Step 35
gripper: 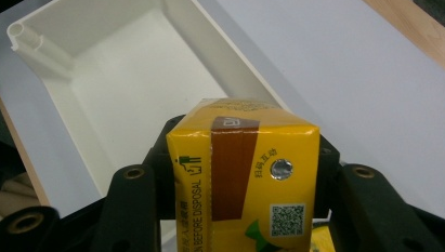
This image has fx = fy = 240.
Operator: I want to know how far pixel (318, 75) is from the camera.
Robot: Relative to the camera, pixel (318, 75) sits at a depth of 30 cm.
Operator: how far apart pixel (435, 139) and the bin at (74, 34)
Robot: The distance separating pixel (435, 139) and the bin at (74, 34) is roughly 46 cm.
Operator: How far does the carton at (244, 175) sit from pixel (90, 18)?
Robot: From pixel (90, 18) to the carton at (244, 175) it is 33 cm.
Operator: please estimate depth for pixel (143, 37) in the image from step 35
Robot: Seen from the camera, pixel (143, 37) in the image from step 35 lies at a depth of 34 cm.
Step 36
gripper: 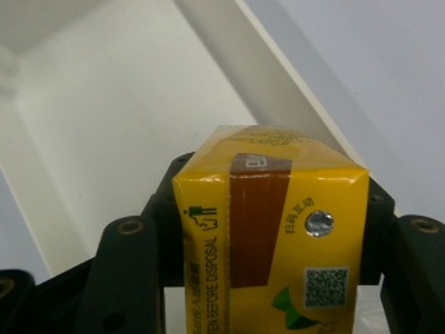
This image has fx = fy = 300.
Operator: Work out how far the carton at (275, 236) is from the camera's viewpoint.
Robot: From where the picture was taken, the carton at (275, 236) is about 7 cm away.
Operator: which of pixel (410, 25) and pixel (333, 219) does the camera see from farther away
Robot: Depth comparison of pixel (410, 25) and pixel (333, 219): the farther is pixel (410, 25).
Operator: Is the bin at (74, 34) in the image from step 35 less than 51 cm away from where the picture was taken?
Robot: Yes.
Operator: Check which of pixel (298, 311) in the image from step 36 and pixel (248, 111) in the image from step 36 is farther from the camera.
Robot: Of pixel (298, 311) in the image from step 36 and pixel (248, 111) in the image from step 36, the more remote from the camera is pixel (248, 111) in the image from step 36.
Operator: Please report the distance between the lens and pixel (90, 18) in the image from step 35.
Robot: The distance between the lens and pixel (90, 18) in the image from step 35 is 30 cm.
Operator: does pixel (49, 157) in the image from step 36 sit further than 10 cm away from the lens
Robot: Yes.
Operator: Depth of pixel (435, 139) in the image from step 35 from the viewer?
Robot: Pixel (435, 139) in the image from step 35 lies at roughly 27 cm from the camera.
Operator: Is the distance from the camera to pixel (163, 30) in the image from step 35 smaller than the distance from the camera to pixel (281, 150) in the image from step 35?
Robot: No.
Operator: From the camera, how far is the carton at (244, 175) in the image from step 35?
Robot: By my estimate, the carton at (244, 175) in the image from step 35 is 7 cm from the camera.
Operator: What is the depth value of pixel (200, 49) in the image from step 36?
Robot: In camera coordinates, pixel (200, 49) in the image from step 36 has a depth of 26 cm.
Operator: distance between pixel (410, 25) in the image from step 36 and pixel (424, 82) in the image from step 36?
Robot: The distance separating pixel (410, 25) in the image from step 36 and pixel (424, 82) in the image from step 36 is roughly 5 cm.
